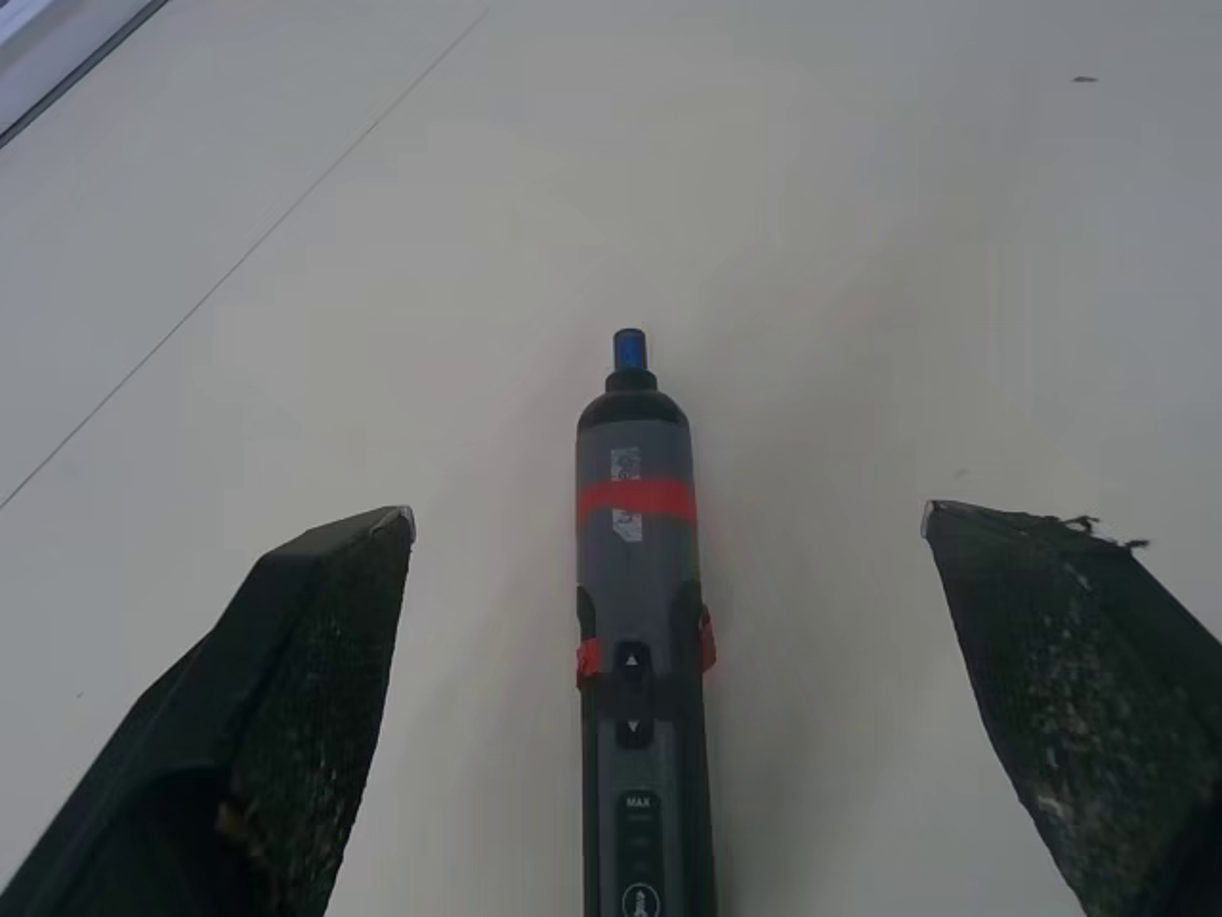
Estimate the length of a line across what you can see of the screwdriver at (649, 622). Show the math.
Real span ≈ 3.0 cm
Edge pixels: (578, 623), (710, 622)
Span in pixels = √((710 - 578)² + (623 - 622)²) = 132 px
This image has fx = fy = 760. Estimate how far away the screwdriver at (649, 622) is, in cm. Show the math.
Depth = focal length · real span / span in pixels = 760 · 3.0 / 132 = 17.3 cm
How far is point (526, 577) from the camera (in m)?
0.196
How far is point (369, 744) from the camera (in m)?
0.085
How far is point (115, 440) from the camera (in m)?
0.243
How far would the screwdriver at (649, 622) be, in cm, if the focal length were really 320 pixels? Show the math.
Depth = focal length · real span / span in pixels = 320 · 3.0 / 132 = 7.3 cm
